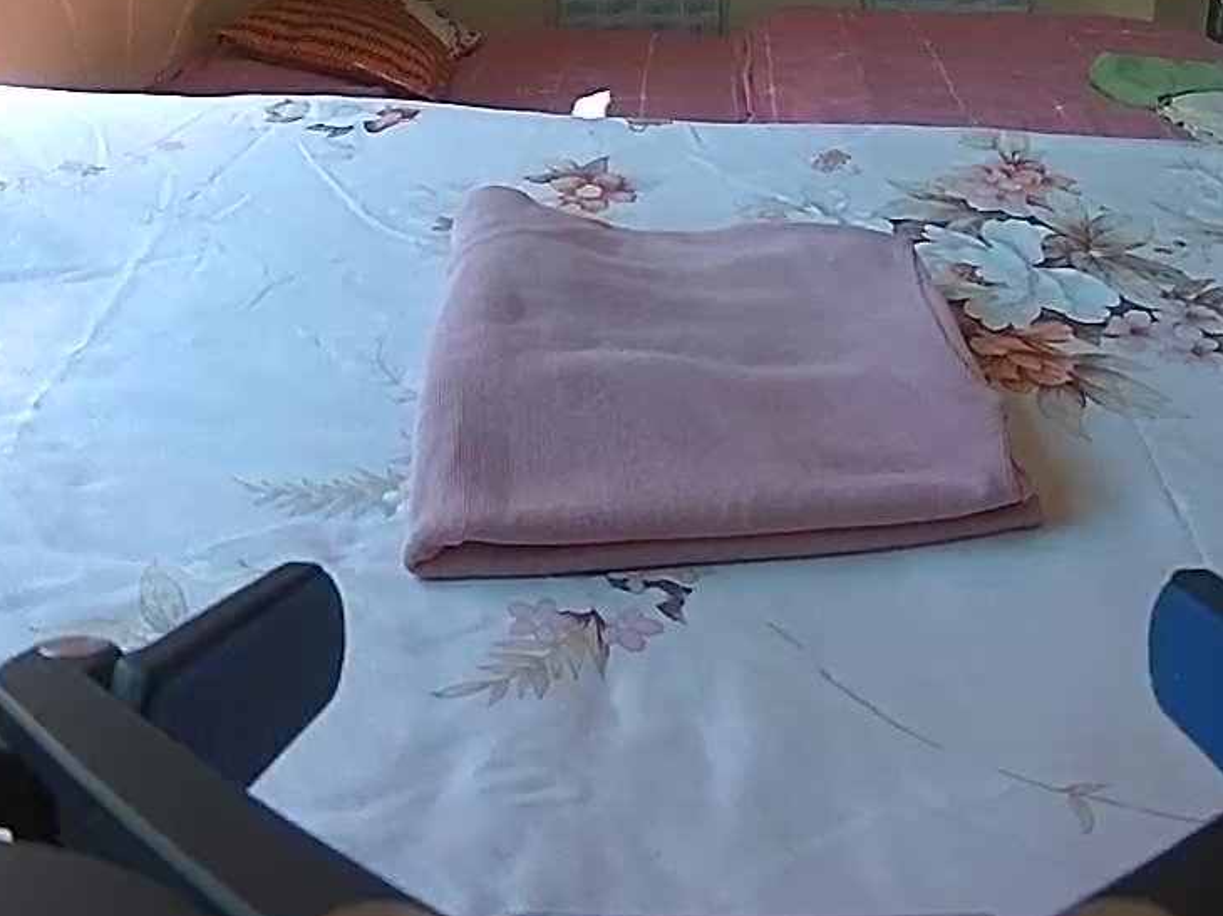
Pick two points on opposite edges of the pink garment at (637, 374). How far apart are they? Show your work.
Physical size ≈ 23.6 cm
Edges: (423, 384), (974, 359)
Size in the image = √((974 − 423)² + (384 − 359)²) = 552 px
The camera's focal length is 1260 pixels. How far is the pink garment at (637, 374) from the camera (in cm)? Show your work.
Distance = focal length × physical size ÷ size in the image = 1260 × 23.6 ÷ 552 = 53.9 cm
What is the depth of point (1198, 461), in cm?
50.5
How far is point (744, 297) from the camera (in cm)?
60.3
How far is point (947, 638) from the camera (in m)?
0.403
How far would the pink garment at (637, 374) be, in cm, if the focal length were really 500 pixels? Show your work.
Distance = focal length × physical size ÷ size in the image = 500 × 23.6 ÷ 552 = 21.4 cm
